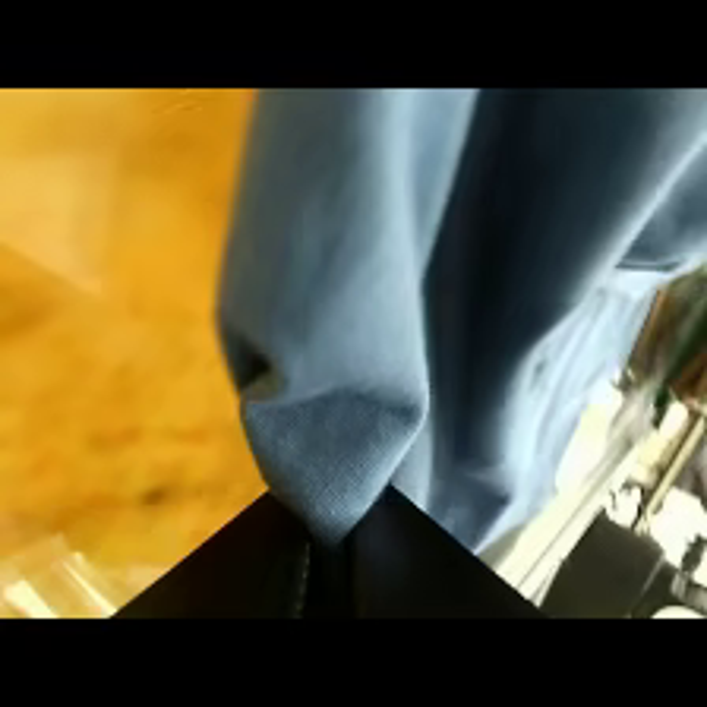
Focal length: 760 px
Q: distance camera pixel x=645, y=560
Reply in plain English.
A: In camera coordinates, pixel x=645, y=560 has a depth of 68.7 centimetres.
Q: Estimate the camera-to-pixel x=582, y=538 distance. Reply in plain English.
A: In camera coordinates, pixel x=582, y=538 has a depth of 70.4 centimetres.
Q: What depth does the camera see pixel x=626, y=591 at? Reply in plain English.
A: From the viewpoint of this photo, pixel x=626, y=591 is 67.7 centimetres away.
